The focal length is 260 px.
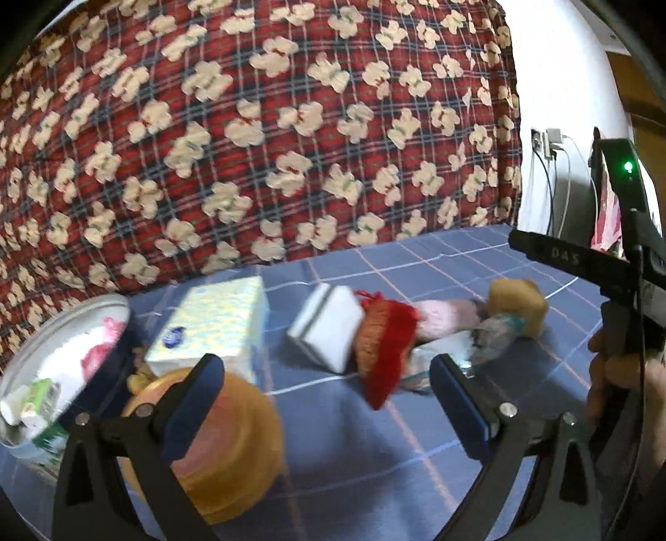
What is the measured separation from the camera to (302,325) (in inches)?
7.42

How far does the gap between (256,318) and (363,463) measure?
162mm

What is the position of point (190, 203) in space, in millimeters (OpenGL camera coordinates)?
(-215, 130, -350)

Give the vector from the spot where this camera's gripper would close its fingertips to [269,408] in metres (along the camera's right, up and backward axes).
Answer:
(-0.036, -0.044, -0.015)

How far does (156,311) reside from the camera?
33.6 cm

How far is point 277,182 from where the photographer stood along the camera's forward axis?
0.385 m

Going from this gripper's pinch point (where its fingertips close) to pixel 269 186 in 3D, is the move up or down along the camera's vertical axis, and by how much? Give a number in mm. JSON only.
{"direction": "up", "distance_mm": 194}

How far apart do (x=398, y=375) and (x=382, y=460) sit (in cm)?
6.3

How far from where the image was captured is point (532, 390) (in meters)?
0.155

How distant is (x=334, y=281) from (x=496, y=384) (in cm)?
25.9

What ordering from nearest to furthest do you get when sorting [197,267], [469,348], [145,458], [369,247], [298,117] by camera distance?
[145,458]
[469,348]
[298,117]
[197,267]
[369,247]

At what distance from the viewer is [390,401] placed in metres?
0.183

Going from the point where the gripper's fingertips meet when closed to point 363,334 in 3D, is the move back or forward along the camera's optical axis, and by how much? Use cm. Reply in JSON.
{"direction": "forward", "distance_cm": 6.1}

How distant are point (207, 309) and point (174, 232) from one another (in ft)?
0.723

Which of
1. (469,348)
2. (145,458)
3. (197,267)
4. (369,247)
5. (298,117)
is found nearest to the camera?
(145,458)

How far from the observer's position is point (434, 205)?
49.6cm

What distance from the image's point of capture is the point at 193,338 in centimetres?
19.0

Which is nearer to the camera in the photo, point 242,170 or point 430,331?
point 430,331

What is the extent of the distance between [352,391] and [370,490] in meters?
0.088

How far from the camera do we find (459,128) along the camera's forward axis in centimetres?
41.4

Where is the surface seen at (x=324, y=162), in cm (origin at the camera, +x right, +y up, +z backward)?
(-0.2, 20.5, -39.4)

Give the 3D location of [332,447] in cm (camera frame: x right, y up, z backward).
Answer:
(0.5, -11.4, -15.2)

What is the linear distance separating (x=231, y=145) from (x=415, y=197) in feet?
1.190

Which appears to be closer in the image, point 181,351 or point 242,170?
point 181,351

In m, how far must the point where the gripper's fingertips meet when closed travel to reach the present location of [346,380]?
0.093

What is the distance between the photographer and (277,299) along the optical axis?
13.40 inches

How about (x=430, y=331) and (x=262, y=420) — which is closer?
(x=262, y=420)
